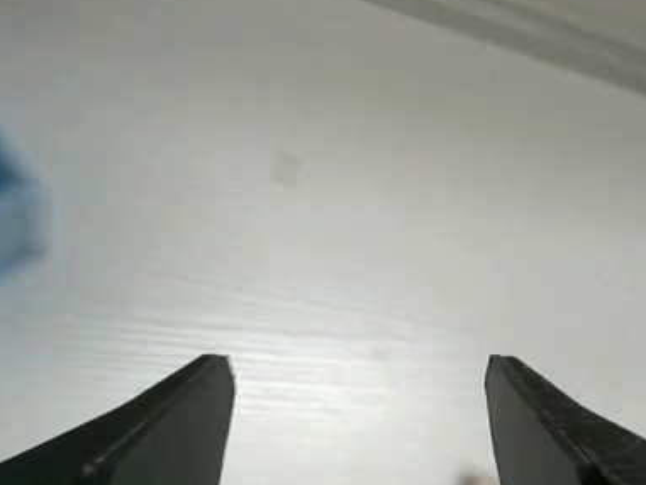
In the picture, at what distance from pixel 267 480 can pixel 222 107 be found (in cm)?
18.3

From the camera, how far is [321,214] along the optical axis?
34.4 centimetres

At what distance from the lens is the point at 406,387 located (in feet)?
1.08

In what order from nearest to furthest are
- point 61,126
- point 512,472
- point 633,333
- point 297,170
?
point 512,472 → point 61,126 → point 297,170 → point 633,333

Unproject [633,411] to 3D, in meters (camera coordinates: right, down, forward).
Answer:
(0.185, 0.100, 0.374)

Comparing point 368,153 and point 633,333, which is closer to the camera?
point 368,153

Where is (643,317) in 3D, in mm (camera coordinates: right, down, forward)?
(203, 47, 400)

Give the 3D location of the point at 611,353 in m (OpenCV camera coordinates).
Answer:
(0.174, 0.066, 0.382)

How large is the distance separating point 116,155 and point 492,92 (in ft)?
0.75

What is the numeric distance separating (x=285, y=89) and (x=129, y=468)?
0.29 m

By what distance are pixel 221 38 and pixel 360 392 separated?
7.69 inches

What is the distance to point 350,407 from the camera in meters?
0.32

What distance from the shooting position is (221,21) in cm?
36.1

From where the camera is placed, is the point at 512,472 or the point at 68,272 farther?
the point at 68,272

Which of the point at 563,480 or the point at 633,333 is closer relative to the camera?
the point at 563,480

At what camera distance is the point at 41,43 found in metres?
0.32

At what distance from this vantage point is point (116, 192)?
12.29 inches

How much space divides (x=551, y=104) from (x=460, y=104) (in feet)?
0.24

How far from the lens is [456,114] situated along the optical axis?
1.306 ft

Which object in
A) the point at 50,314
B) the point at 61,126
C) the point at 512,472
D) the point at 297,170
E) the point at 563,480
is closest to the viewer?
the point at 563,480

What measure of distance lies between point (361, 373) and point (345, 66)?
0.17 meters

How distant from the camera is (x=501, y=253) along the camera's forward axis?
376 millimetres

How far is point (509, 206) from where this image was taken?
1.280 ft
